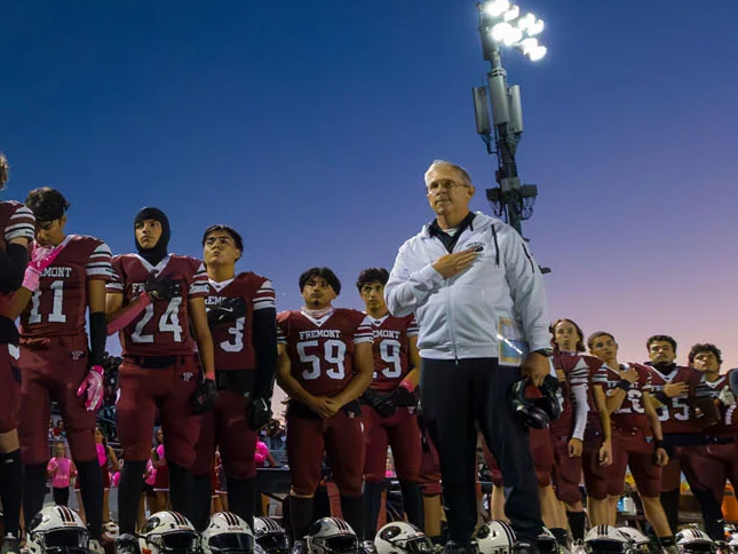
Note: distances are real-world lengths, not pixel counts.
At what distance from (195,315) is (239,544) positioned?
5.75 ft

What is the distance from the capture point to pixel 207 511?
26.6 feet

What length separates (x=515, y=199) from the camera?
969 inches

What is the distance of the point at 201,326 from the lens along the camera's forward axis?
7800mm

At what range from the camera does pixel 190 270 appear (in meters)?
7.93

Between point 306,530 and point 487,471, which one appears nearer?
point 306,530

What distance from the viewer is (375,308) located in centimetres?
1069

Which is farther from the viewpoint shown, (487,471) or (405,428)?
(487,471)

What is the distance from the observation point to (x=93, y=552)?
7166 millimetres

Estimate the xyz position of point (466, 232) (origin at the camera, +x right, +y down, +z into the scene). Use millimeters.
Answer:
(532, -256, 6210)

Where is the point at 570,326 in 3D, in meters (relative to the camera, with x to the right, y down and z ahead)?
(2.05, 0.50, 11.72)

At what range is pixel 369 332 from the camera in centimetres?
940

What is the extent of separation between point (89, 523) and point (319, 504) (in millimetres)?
2925

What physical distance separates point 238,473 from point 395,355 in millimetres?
2580

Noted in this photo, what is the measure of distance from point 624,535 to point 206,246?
410cm

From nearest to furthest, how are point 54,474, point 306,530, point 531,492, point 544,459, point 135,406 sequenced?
point 531,492
point 135,406
point 306,530
point 544,459
point 54,474

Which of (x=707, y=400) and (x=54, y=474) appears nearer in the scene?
(x=707, y=400)

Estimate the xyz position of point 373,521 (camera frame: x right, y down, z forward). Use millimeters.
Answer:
(6, 2258, 10241)

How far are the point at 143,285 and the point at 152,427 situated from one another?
1.04 metres

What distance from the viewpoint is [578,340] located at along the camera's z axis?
1177 cm

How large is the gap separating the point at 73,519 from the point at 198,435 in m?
1.80

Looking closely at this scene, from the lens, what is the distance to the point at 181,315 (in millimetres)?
7760

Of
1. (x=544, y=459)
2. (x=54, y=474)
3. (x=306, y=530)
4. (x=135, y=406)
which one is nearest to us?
(x=135, y=406)
